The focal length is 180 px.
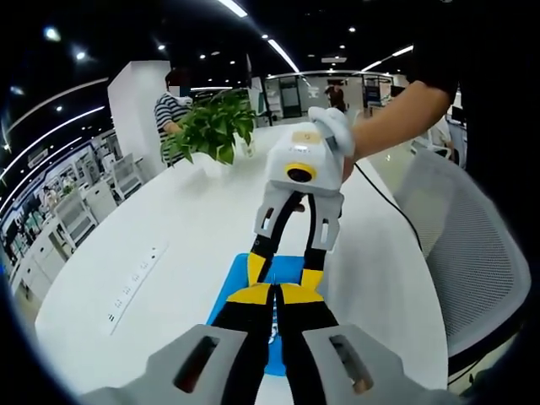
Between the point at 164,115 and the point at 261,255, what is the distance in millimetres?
1403

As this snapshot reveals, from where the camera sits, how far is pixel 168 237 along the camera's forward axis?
0.415 metres

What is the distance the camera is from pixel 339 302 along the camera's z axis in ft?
0.731

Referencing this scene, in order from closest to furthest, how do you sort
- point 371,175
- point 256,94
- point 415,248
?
point 415,248
point 371,175
point 256,94

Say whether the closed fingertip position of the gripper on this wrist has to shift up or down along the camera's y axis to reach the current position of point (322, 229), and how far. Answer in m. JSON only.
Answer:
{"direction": "up", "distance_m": 0.031}

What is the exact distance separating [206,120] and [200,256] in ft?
1.563

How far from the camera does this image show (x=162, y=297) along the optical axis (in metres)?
0.258

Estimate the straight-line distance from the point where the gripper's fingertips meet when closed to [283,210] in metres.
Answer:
0.098

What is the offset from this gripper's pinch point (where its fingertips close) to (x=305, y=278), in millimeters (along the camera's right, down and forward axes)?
(28, 18, 52)

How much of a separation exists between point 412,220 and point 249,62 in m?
1.975

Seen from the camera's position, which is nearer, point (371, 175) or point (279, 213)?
point (279, 213)

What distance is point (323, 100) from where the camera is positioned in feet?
17.046

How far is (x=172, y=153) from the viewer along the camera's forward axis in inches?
21.21

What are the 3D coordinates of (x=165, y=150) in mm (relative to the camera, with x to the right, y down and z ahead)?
(-405, -198, 560)

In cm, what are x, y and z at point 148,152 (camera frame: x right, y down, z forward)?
(-212.7, -87.1, 240.4)

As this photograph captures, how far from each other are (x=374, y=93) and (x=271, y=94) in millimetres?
3599

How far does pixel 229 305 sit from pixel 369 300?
0.770ft

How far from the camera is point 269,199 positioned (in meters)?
0.204

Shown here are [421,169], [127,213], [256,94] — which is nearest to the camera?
[421,169]

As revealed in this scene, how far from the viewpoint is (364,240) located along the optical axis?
1.037 ft

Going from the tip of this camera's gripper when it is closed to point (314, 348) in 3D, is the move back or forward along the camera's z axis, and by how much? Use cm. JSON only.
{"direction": "back", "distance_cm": 7.2}

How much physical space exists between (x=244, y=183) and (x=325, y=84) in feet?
20.037

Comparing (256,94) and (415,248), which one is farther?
(256,94)

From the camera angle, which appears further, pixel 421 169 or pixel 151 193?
pixel 151 193

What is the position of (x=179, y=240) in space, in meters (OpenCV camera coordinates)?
(-0.240, 0.093, 0.402)

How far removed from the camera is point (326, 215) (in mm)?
184

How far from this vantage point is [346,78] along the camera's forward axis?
14.919ft
